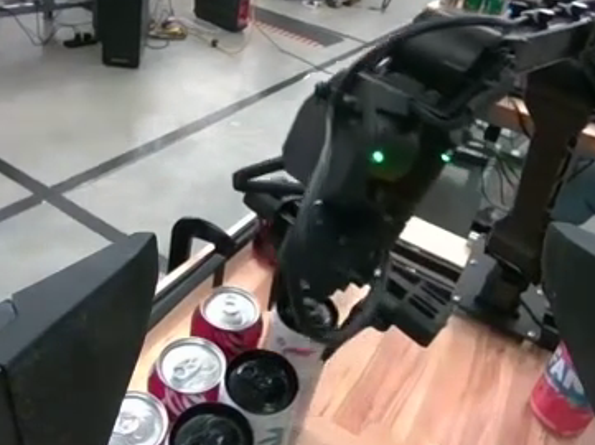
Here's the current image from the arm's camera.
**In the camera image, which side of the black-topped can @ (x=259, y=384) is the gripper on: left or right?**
right

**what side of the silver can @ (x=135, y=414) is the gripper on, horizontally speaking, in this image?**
right

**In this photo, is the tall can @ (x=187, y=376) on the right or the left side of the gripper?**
left

